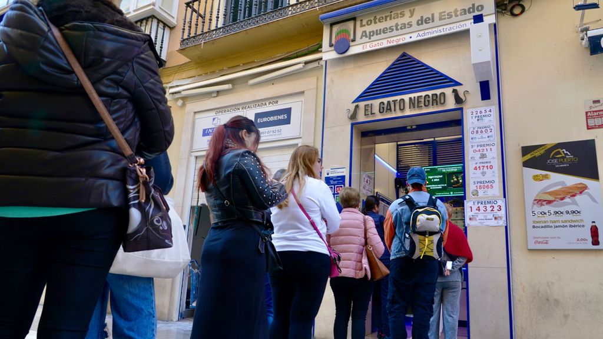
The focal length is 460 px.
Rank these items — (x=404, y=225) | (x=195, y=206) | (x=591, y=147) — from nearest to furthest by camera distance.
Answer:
(x=404, y=225), (x=591, y=147), (x=195, y=206)

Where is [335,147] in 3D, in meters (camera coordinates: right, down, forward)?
(0.54, -0.35, 7.24)

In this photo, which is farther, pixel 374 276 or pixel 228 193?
pixel 374 276

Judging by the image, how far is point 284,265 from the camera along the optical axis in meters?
3.22

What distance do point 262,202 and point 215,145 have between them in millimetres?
522

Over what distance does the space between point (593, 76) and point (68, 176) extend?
6.11 meters

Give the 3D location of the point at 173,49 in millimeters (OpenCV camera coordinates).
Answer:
(-2975, -2797, 10578)

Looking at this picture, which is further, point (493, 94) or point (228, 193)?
point (493, 94)

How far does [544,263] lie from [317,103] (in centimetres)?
421

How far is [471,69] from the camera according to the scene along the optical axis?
21.1 feet

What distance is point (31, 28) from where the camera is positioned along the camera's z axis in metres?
1.59

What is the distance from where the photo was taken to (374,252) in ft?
14.9

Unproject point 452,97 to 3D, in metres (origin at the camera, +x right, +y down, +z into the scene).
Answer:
(2.14, -1.01, 6.46)

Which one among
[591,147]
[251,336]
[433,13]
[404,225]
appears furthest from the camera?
[433,13]

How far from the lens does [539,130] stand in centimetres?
578

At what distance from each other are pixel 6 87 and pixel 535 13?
6508mm

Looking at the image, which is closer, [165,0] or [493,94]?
[493,94]

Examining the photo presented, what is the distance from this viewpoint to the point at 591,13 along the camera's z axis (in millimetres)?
5797

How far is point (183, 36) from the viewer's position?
9.72m

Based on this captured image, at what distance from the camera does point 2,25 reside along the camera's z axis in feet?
5.44

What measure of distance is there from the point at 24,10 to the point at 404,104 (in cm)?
580

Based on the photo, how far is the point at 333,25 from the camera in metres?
7.71

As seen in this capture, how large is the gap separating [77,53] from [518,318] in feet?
18.2
